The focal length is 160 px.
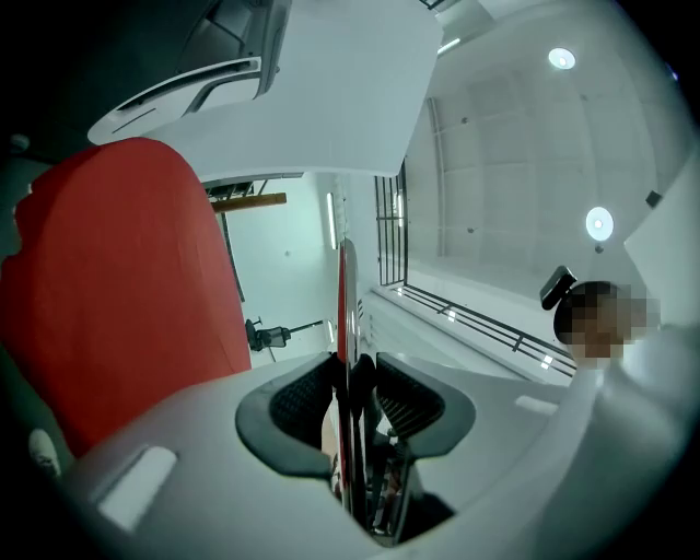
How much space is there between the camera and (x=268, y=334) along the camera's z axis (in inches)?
122.64

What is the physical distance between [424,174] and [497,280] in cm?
392.6

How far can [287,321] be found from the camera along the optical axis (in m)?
4.087

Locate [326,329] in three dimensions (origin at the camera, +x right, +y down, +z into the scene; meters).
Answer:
(-0.829, 1.738, 5.213)

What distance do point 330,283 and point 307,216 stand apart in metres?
1.798

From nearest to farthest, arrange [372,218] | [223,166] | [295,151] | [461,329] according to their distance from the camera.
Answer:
[223,166] → [295,151] → [461,329] → [372,218]

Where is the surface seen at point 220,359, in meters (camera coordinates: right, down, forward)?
(-0.461, 0.291, 0.456)

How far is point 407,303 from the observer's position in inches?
99.69

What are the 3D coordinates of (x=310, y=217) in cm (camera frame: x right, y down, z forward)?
(-95.0, -135.1, 358.4)

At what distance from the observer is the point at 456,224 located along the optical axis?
13.932ft

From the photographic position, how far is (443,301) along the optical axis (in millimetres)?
2905

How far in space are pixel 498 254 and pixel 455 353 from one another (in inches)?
135.82

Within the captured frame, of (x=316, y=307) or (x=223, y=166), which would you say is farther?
(x=316, y=307)

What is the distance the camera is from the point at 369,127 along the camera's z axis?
1.001m

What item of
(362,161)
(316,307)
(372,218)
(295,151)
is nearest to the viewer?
(295,151)

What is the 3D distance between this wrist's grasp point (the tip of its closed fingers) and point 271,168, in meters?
1.149

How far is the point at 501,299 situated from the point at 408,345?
9.063 feet

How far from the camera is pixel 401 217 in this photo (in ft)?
10.985

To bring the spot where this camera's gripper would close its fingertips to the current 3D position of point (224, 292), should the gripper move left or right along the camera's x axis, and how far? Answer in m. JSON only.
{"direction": "left", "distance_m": 0.611}

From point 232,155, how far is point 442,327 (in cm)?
253.0

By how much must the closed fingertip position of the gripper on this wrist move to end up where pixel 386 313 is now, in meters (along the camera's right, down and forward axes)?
(0.535, 0.526, 2.420)

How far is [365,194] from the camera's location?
2.856 metres

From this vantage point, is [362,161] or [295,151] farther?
[362,161]

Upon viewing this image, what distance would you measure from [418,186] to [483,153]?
2369 mm

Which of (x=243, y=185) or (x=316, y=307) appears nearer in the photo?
(x=243, y=185)

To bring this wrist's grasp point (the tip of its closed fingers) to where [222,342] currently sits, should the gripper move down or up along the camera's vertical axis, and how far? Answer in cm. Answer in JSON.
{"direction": "down", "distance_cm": 20.2}

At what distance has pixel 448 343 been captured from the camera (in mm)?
1657
